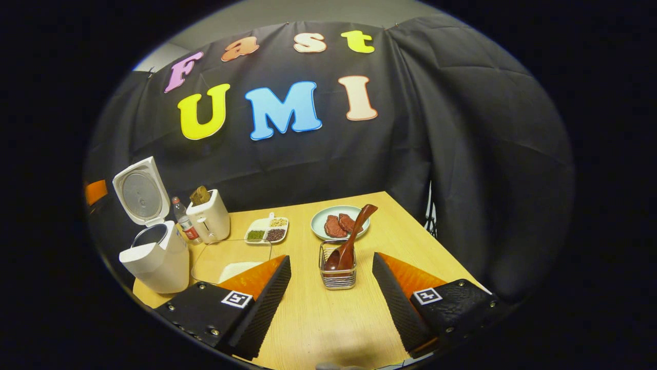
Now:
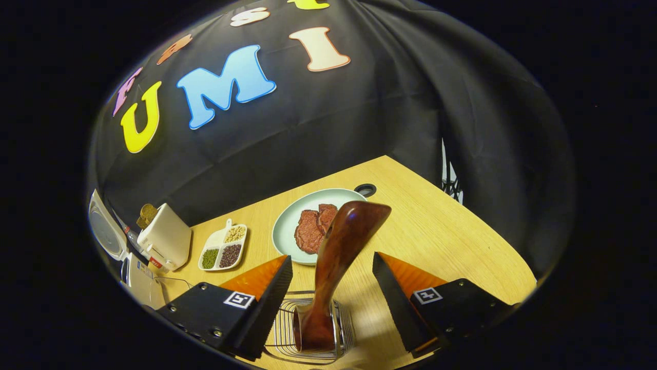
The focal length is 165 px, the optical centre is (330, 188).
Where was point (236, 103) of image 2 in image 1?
[291, 130]
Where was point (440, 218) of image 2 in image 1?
[405, 229]
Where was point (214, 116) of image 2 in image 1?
[272, 135]
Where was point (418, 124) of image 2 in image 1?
[413, 171]
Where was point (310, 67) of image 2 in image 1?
[348, 115]
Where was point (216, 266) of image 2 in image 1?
[263, 241]
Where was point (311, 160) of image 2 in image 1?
[333, 184]
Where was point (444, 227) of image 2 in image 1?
[406, 234]
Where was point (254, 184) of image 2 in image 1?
[288, 192]
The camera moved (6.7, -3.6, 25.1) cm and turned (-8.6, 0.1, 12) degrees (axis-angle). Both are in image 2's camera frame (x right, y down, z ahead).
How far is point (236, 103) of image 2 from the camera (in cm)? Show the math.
Match in image 1: (291, 130)
Lens distortion: too large to triangulate
Depth by eye ≈ 43.0 cm
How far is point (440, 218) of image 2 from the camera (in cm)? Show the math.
Match in image 1: (405, 229)
Lens distortion: too large to triangulate
Depth by eye ≈ 23.9 cm
